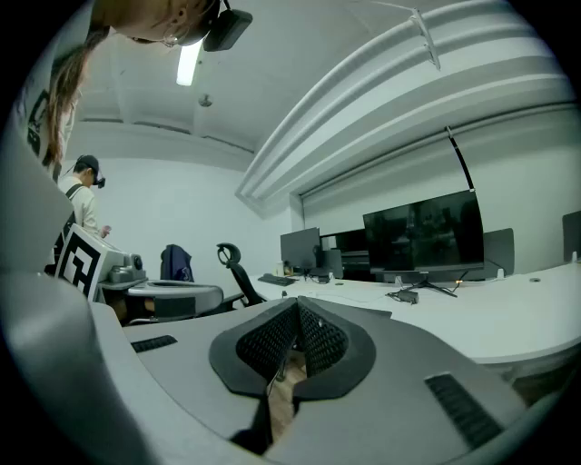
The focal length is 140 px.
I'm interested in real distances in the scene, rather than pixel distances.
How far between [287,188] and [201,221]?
4.130 ft

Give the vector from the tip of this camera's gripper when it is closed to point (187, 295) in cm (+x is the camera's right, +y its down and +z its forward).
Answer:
(-10.2, 1.1, 0.1)

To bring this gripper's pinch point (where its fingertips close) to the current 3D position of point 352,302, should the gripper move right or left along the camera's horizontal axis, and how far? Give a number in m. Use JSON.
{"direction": "right", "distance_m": 0.285}

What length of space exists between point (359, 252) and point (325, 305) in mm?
1311

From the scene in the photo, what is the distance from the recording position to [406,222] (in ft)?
1.91

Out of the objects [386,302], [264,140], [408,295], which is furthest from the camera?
[264,140]

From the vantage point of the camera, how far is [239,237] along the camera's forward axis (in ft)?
6.37

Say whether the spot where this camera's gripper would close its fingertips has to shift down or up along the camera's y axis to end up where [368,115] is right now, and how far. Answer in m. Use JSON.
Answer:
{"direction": "up", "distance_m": 0.942}

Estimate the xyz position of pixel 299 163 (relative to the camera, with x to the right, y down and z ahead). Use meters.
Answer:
(0.025, -0.761, 1.409)

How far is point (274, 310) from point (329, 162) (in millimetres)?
1372

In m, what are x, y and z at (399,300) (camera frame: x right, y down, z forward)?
(0.488, 0.324, 0.515)

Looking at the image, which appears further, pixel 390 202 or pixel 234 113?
pixel 234 113

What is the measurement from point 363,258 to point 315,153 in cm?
113.6

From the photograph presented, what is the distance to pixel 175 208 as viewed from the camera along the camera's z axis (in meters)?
1.45

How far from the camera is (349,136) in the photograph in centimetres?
100.2

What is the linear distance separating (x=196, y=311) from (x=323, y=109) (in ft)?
4.08

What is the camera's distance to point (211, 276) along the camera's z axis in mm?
1597

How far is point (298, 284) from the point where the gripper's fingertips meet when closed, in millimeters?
1030

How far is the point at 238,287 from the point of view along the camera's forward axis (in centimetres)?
178.4

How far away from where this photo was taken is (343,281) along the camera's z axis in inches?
38.57

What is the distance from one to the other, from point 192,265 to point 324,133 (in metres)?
2.12

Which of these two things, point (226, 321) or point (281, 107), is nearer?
point (226, 321)

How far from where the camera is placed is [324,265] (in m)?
1.17

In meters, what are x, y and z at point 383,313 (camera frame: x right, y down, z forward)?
(0.347, 0.328, 0.443)

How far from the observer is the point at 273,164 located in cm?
142.7

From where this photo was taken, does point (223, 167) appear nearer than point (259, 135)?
Yes

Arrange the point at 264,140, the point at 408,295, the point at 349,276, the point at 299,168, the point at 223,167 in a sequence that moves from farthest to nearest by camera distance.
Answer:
the point at 264,140 > the point at 223,167 > the point at 299,168 > the point at 349,276 > the point at 408,295
